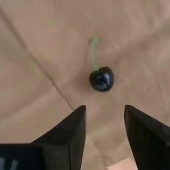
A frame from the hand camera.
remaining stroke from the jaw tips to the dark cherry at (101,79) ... 48 mm
